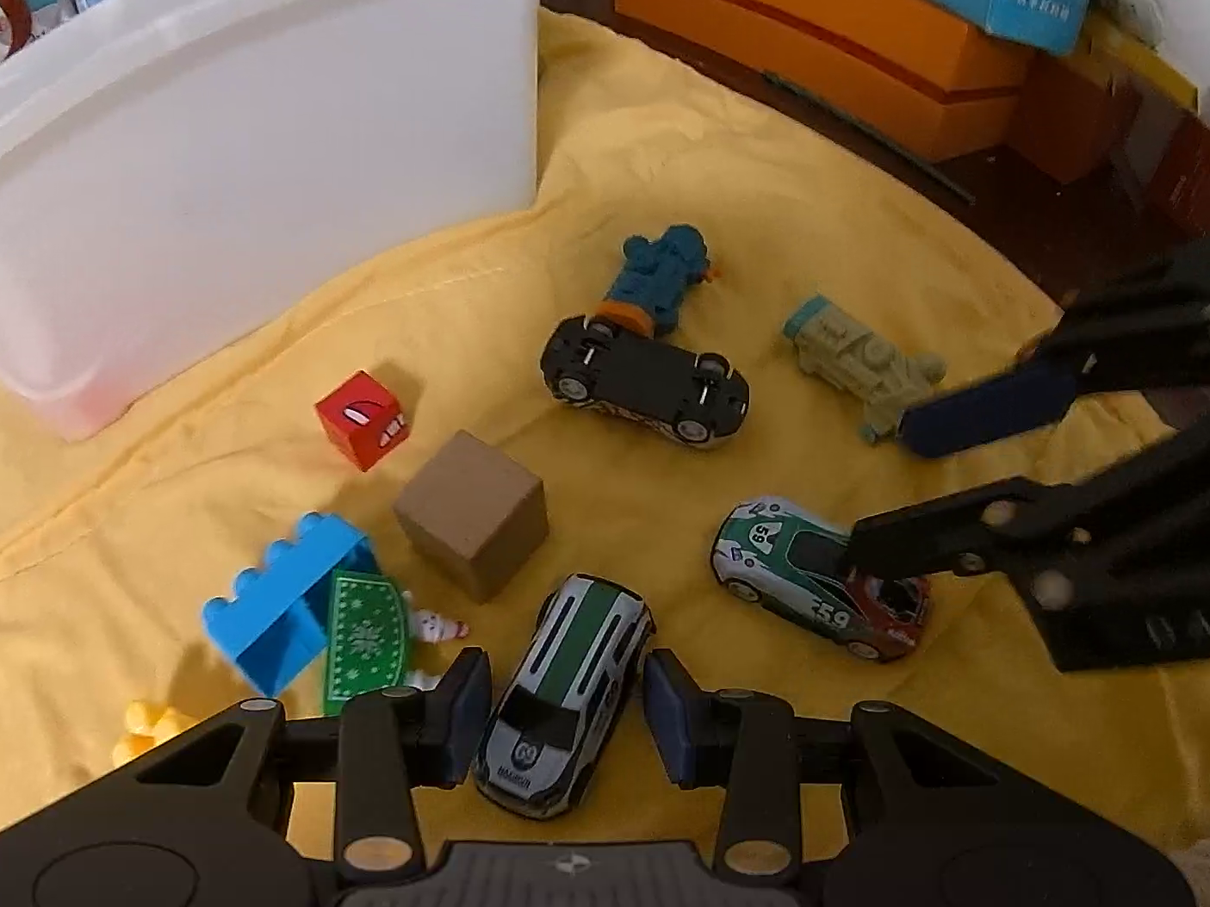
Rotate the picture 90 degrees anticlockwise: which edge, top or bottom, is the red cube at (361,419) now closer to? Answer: Bottom.
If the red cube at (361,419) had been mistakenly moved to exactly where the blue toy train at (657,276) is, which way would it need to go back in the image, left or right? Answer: Left.
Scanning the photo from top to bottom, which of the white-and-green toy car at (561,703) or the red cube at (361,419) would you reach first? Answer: The red cube.
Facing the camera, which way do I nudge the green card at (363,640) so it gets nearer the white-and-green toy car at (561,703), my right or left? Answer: Left.
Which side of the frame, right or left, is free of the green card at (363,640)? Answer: Right.
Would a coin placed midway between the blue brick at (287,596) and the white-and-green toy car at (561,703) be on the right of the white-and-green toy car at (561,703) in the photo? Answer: No.
